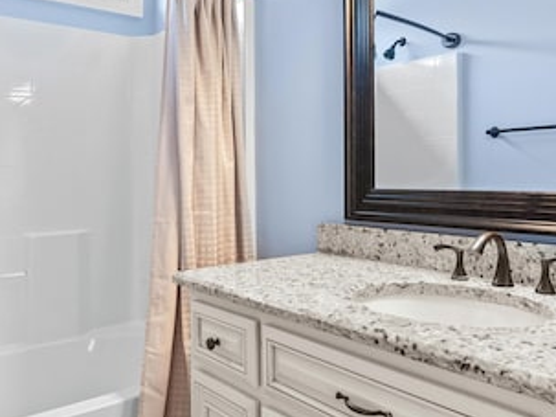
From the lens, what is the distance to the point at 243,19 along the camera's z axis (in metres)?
2.02

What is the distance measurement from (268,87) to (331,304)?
3.81 feet

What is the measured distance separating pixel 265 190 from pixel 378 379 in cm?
121

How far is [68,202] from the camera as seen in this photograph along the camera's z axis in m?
2.53

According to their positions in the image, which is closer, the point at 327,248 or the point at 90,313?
the point at 327,248

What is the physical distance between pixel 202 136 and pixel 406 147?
74 centimetres

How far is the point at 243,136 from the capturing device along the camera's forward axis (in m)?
1.98

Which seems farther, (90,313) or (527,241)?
(90,313)

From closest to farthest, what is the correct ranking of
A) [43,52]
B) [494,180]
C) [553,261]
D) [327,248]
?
1. [553,261]
2. [494,180]
3. [327,248]
4. [43,52]

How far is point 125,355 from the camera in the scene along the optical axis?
263cm

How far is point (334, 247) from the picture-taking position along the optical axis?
1736 mm

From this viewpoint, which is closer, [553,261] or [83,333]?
[553,261]

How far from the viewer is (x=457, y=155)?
1433 mm

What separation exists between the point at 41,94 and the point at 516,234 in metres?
2.10

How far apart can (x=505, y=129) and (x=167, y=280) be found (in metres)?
1.18

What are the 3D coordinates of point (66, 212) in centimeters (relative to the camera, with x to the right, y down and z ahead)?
(-99, 1, 253)

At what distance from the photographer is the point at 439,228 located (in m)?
1.47

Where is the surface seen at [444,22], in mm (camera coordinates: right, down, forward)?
(471, -523, 1445)

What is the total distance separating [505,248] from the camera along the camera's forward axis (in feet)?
3.95

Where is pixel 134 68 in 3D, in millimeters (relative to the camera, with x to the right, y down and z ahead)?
(-718, -707, 2648)

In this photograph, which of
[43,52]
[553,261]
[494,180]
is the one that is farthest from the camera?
[43,52]

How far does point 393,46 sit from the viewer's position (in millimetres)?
1572

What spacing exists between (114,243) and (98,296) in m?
0.26
